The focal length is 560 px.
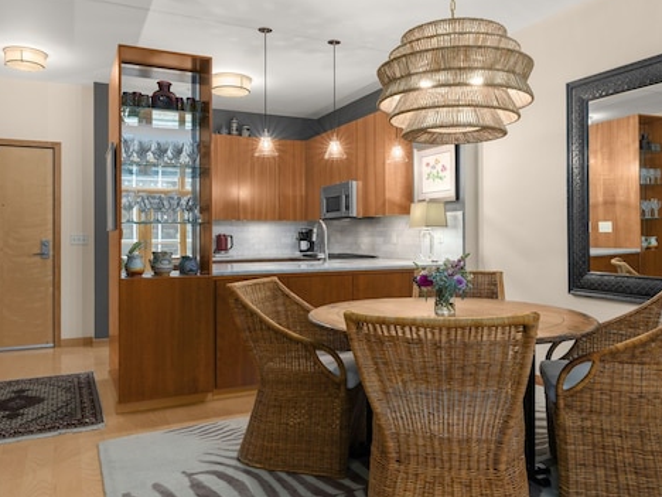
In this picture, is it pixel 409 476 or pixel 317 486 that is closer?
pixel 409 476

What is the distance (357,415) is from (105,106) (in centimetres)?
446

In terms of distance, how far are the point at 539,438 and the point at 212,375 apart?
2109 millimetres

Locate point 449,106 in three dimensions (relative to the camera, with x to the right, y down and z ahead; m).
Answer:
(0.46, -0.56, 2.16)

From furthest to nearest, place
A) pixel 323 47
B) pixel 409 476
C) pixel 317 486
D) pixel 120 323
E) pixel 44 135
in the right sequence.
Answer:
pixel 44 135, pixel 323 47, pixel 120 323, pixel 317 486, pixel 409 476

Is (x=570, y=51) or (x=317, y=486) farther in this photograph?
(x=570, y=51)

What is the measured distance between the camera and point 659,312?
2575 millimetres

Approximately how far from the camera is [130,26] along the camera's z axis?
4.13 metres

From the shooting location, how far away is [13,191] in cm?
561

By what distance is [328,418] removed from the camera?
2.55 meters

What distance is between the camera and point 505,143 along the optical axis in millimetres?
4349

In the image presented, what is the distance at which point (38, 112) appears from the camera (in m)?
5.66

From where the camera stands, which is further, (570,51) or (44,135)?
(44,135)

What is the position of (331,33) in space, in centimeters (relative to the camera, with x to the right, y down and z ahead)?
(1, -165, 425)

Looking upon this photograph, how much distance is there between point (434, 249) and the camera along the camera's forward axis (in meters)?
5.02

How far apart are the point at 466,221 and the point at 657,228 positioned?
5.20 ft

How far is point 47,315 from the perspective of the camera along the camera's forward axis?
5.75 metres

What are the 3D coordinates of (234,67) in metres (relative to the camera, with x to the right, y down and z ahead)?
(-0.88, -1.66, 5.09)

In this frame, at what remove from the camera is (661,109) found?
3.21 meters

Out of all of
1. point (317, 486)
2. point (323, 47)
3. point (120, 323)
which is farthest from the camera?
point (323, 47)

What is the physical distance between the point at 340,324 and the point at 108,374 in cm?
300

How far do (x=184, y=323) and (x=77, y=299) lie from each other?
8.72 ft

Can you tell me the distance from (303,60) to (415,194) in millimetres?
1567
